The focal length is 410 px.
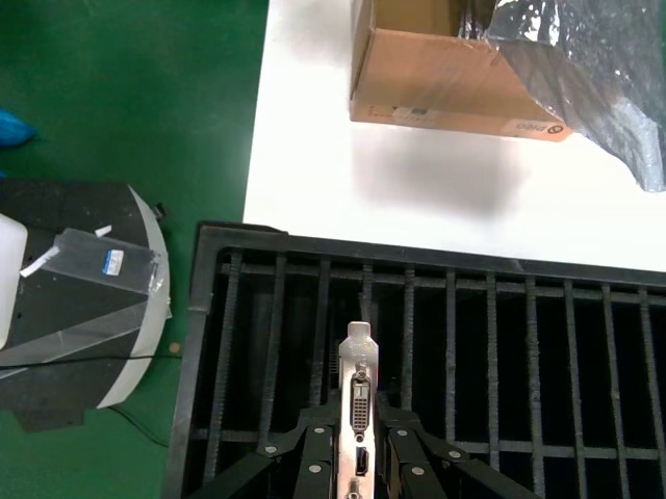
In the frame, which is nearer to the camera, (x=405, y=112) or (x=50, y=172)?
(x=405, y=112)

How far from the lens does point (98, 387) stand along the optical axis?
828 millimetres

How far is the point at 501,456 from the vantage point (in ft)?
1.255

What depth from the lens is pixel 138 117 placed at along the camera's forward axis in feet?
4.099

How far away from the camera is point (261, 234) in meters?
0.345

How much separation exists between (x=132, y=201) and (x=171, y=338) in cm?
38.9

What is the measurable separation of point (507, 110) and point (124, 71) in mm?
1246

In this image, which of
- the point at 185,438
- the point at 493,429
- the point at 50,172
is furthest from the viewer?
the point at 50,172

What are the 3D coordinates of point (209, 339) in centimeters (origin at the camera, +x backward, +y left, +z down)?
(-33.7, 10.4, 7.2)

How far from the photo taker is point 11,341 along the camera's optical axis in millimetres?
828

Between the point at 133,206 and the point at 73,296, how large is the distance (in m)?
0.232

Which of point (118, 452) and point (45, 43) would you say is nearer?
point (118, 452)

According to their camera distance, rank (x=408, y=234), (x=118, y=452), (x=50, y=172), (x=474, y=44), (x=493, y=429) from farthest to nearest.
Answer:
(x=50, y=172)
(x=118, y=452)
(x=408, y=234)
(x=474, y=44)
(x=493, y=429)

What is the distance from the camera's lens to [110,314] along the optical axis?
86.2 centimetres

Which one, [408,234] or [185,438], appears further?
[408,234]

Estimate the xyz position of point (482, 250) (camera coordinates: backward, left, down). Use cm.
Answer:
(-52.3, -18.9, -0.3)

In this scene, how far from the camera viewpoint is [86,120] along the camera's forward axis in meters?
1.234

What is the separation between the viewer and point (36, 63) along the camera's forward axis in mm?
1264

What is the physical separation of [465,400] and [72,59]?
59.53 inches

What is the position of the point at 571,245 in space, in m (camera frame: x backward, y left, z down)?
(-0.536, -0.313, -0.008)

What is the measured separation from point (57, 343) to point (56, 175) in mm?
593

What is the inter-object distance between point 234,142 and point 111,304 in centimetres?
62.2

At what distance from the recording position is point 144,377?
41.50 inches
